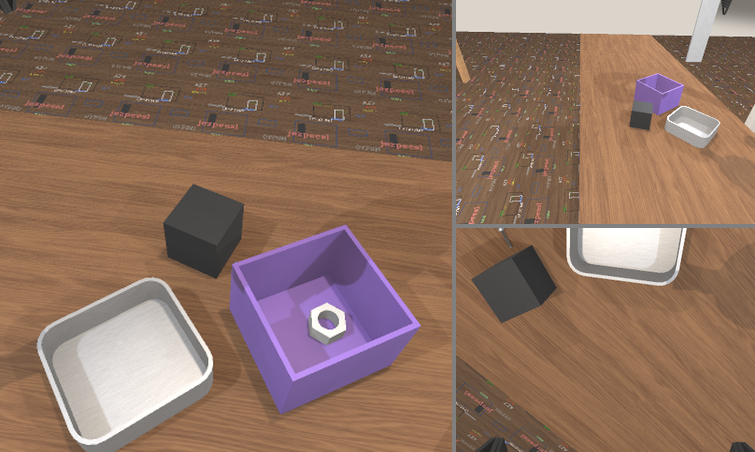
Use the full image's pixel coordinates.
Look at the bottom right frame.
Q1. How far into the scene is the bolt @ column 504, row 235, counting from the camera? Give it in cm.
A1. 42.6 cm

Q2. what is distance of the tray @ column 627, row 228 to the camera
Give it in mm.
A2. 396 mm

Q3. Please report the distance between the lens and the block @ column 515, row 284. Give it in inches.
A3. 15.5 in

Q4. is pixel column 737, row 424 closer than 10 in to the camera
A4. no

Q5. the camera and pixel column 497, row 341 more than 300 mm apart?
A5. yes

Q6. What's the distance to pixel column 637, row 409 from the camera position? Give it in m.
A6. 0.526 m

